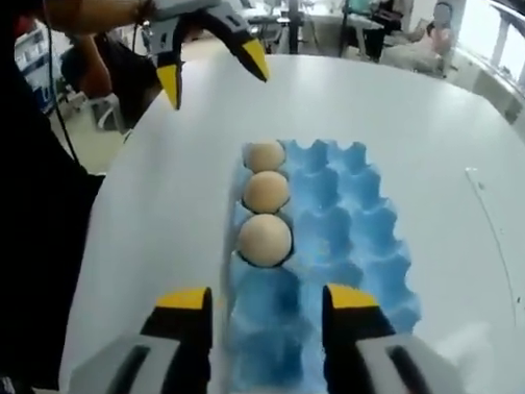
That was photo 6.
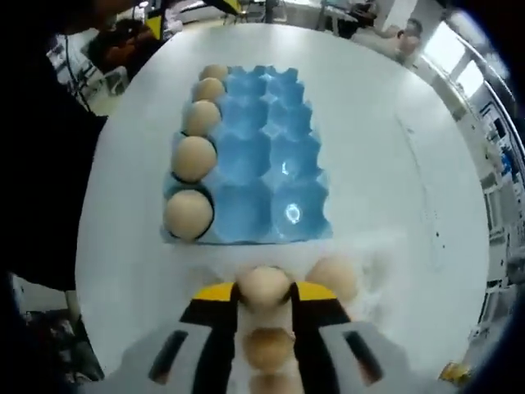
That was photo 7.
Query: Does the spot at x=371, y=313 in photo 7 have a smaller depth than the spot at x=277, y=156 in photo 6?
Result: yes
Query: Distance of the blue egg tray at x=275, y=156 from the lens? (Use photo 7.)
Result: approximately 14.7 cm
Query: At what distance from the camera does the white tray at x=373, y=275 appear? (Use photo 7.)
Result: approximately 12.5 cm
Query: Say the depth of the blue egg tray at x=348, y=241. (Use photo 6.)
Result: approximately 16.6 cm
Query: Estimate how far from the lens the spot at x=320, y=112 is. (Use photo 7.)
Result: approximately 20.5 cm
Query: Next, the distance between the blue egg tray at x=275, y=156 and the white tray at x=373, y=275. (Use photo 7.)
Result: approximately 14.3 cm
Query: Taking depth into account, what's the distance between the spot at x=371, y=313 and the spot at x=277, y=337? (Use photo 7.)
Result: approximately 9.5 cm
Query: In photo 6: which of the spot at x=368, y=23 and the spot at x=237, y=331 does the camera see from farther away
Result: the spot at x=368, y=23
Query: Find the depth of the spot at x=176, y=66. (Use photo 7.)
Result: approximately 23.7 cm
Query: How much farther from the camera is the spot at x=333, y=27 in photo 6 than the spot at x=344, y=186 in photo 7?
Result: 136.2 cm
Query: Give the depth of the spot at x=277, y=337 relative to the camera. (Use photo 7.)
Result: approximately 9.8 cm
